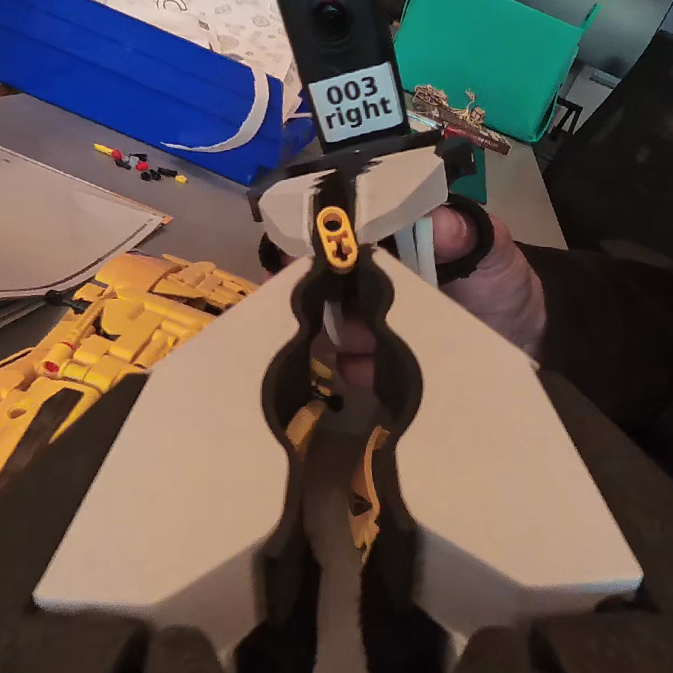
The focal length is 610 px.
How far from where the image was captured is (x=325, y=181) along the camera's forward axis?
0.681 ft

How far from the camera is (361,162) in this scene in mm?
252

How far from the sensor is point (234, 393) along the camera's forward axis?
0.301 ft

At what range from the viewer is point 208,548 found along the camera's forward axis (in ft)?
0.23

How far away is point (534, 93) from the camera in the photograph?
1335mm

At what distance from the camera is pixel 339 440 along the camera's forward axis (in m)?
0.32
